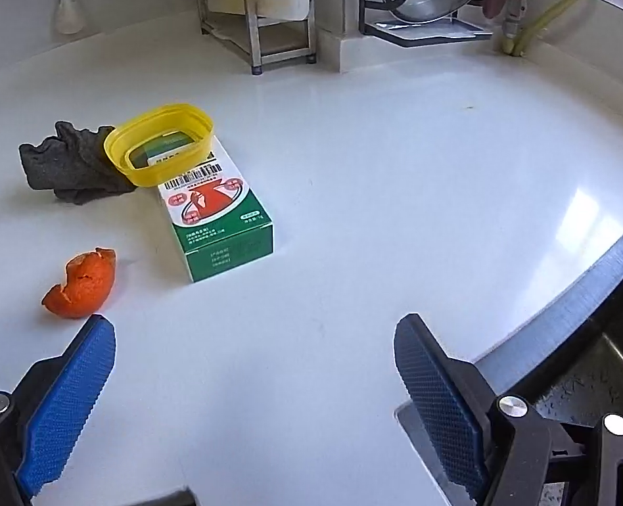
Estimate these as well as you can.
Q: Tell me the distance from the viewpoint to the spot at (429,137). (in millimetres) Digits only.
A: 329
Q: Compare the spot at (503,229) with the spot at (436,434): which one is closer to the camera?
A: spot at (436,434)
Q: How much distance separates the camera from the spot at (383,290)? (in millimetres) Digits only.
A: 221
Q: Camera-to-spot at (101,472) range? (in millimetres) Digits only.
A: 144
